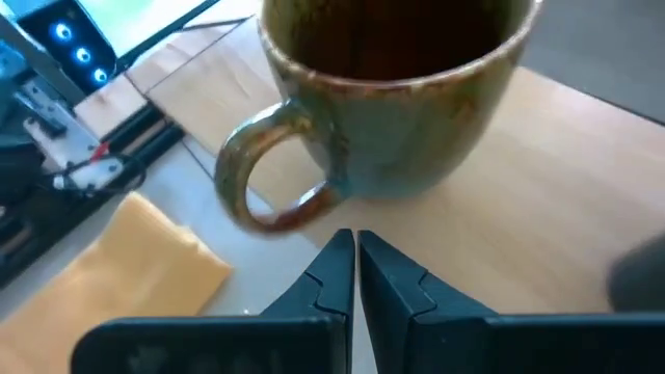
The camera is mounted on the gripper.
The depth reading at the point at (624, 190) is 7.5 in.
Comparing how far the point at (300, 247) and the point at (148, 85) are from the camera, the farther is the point at (300, 247).
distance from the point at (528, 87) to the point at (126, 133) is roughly 18.1 in
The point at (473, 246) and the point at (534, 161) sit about 2.8 in from each other.
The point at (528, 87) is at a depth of 9.4 in.
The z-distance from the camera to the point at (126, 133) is 17.5 in.
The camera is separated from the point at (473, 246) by 7.3 in.
